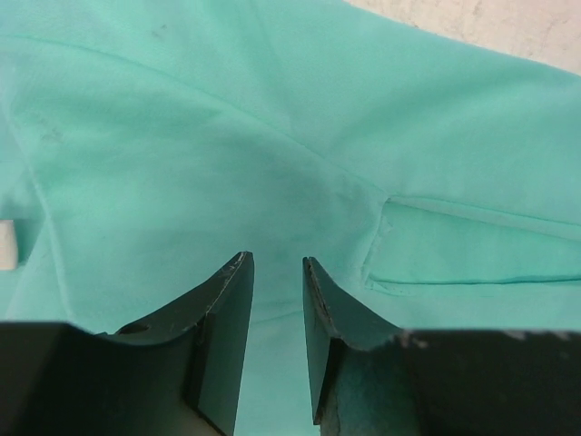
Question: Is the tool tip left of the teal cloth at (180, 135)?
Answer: No.

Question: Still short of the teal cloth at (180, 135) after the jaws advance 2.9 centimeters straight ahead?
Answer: Yes.

